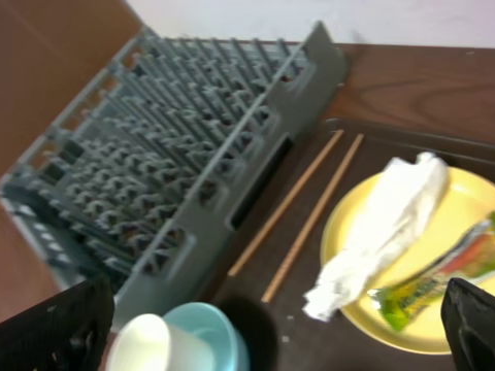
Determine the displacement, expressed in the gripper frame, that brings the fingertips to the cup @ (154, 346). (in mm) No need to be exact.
Left 114 mm, then down 201 mm, then forward 151 mm
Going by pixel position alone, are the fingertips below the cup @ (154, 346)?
No
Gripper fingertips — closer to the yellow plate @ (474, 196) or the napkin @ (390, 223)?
The napkin
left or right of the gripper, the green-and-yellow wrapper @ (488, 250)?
Right
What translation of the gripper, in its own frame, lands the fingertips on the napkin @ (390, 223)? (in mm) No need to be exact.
Right 112 mm, then down 99 mm, then forward 209 mm
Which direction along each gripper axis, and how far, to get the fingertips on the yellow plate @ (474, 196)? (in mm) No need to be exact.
Right 196 mm, then down 76 mm, then forward 222 mm
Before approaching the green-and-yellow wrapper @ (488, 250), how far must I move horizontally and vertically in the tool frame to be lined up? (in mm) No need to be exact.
Right 189 mm, then down 105 mm
